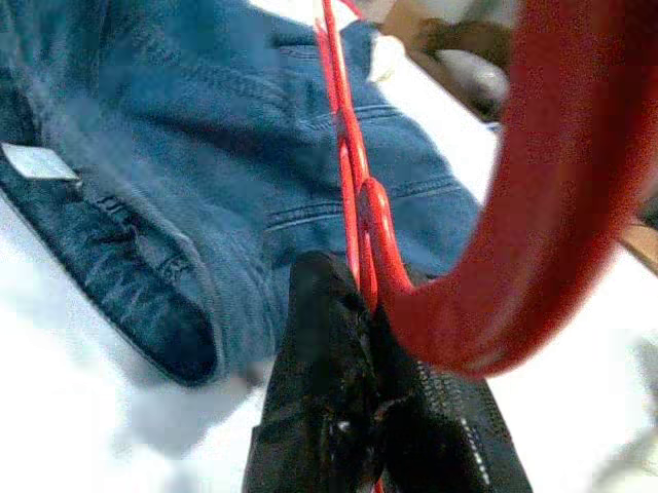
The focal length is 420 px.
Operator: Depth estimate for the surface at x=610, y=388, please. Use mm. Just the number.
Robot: 288
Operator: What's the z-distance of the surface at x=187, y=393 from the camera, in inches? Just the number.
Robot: 5.9
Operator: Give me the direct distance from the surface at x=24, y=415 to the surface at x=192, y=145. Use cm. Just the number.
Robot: 11.8
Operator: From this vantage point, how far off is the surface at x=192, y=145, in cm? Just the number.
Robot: 18.8
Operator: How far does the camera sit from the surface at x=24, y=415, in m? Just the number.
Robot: 0.124
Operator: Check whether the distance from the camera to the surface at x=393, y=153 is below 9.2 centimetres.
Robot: No.
